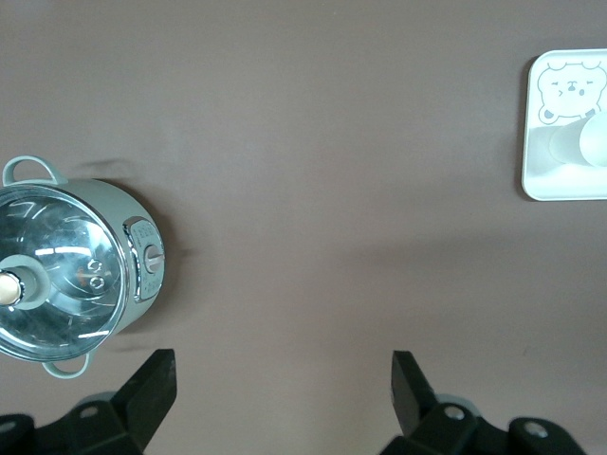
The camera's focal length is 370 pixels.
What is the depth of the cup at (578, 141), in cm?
53.0
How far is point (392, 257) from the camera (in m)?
0.599
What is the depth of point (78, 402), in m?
0.655
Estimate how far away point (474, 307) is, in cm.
60.8
